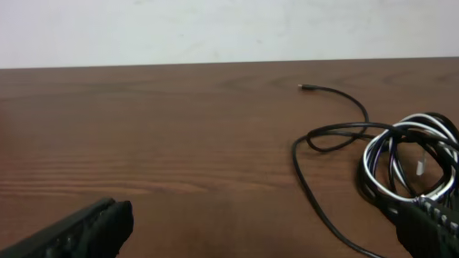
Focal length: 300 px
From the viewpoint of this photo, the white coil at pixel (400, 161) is 35.5 centimeters away.
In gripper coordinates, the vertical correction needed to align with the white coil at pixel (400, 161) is 13.8 centimeters down.
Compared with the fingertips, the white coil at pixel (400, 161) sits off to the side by 16.2 centimeters right.
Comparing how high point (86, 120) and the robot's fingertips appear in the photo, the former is higher.
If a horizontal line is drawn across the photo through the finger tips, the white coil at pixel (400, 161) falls above it.
